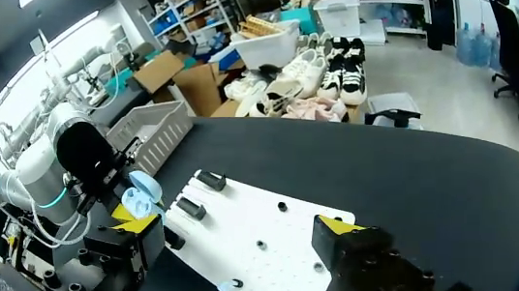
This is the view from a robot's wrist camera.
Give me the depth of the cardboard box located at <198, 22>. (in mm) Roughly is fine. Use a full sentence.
The cardboard box located at <198, 22> has a depth from the camera of 3452 mm.
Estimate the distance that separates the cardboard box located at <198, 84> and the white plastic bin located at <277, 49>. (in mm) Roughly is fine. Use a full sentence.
The white plastic bin located at <277, 49> lies at a distance from the cardboard box located at <198, 84> of about 811 mm.
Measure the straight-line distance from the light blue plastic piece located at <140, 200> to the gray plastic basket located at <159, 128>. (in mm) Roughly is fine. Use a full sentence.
The distance from the light blue plastic piece located at <140, 200> to the gray plastic basket located at <159, 128> is 313 mm.
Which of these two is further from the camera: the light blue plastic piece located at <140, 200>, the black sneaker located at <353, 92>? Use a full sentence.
Checking the light blue plastic piece located at <140, 200> against the black sneaker located at <353, 92>, the farther from the camera turns out to be the black sneaker.
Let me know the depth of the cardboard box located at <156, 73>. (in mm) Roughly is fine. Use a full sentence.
In camera coordinates, the cardboard box located at <156, 73> has a depth of 1378 mm.
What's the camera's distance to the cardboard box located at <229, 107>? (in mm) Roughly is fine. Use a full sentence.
The estimated depth of the cardboard box located at <229, 107> from the camera is 1058 mm.
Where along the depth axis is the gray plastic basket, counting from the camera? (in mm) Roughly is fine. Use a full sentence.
Seen from the camera, the gray plastic basket lies at a depth of 461 mm.
